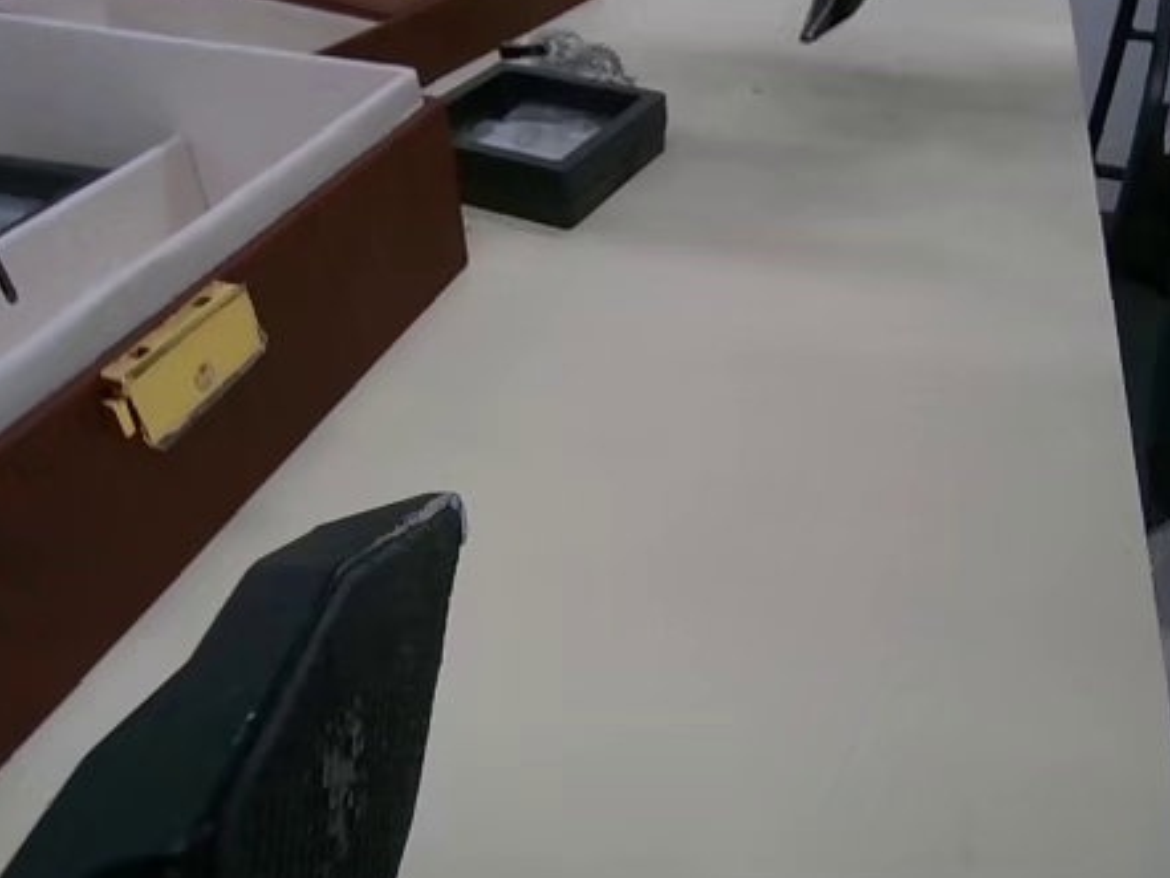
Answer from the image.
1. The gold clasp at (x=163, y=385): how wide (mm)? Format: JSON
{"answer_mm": 17}
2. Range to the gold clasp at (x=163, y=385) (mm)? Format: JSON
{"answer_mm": 189}
